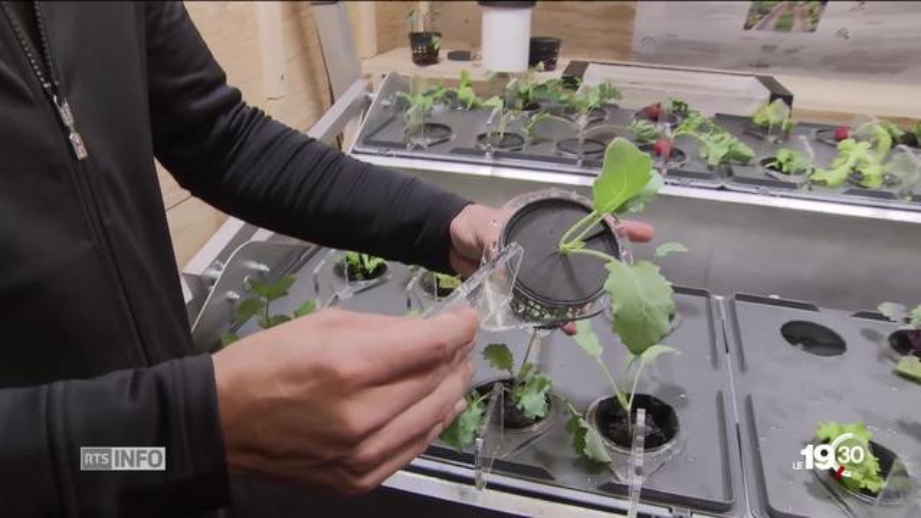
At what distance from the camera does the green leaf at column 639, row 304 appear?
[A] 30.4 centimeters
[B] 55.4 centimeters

B

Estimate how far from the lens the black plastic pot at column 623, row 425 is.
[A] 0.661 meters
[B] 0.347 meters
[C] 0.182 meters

A

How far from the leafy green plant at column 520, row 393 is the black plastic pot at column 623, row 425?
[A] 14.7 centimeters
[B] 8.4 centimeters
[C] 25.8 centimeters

B

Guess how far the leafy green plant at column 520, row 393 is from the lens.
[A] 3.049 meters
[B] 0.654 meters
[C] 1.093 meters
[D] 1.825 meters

B

